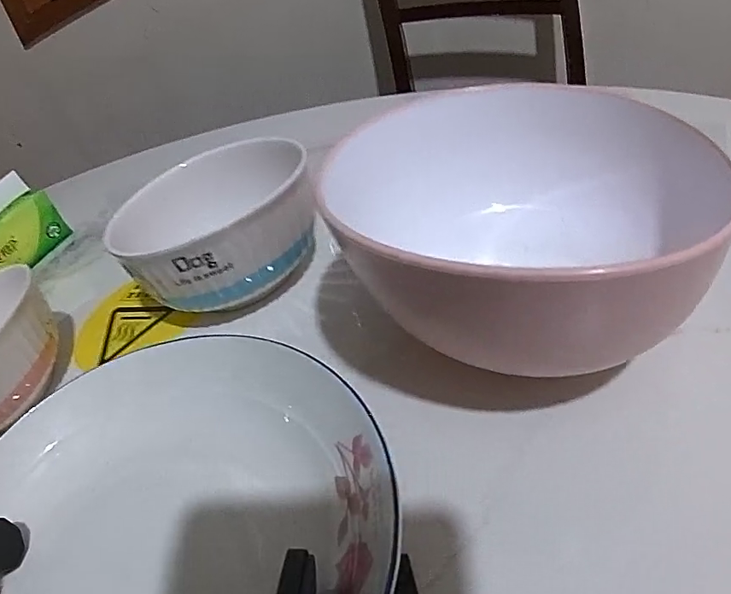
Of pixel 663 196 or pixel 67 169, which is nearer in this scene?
pixel 663 196

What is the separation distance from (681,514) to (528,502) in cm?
5.5

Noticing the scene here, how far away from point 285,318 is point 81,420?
4.53 inches

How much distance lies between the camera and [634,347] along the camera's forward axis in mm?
145

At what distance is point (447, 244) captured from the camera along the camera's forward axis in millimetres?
237

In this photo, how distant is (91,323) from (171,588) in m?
0.237

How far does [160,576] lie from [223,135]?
1.644 feet

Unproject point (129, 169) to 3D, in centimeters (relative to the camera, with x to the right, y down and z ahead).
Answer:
(-27.0, -16.3, 56.3)

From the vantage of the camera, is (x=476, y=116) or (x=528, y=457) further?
(x=476, y=116)

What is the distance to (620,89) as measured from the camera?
442 millimetres

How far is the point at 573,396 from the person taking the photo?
0.188 meters

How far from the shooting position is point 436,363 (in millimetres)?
217

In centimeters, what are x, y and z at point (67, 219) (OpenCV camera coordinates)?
(-31.6, -10.1, 50.3)

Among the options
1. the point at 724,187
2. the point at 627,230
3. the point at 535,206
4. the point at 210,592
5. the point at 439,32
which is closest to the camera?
the point at 210,592

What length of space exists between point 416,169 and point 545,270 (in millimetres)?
122

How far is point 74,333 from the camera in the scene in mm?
314

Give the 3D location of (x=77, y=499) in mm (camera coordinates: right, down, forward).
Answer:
(-106, 69, 161)

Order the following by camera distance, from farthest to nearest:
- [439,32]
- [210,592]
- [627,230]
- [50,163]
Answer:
[50,163] → [439,32] → [627,230] → [210,592]

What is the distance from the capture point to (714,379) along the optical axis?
17.8 centimetres

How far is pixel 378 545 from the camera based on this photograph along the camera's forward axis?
0.105 meters

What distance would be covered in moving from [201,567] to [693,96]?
54.6cm

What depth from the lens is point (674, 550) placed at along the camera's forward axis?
13.2 centimetres

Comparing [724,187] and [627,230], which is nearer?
[724,187]
